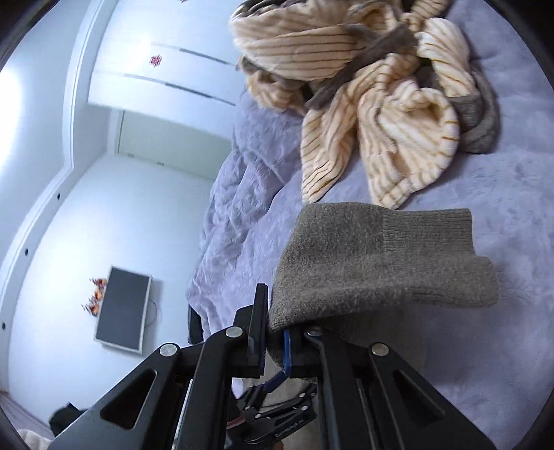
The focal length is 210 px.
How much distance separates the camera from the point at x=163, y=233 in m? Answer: 2.13 meters
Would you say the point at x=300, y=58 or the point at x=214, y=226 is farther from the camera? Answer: the point at x=214, y=226
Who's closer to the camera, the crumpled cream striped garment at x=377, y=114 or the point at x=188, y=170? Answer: the crumpled cream striped garment at x=377, y=114
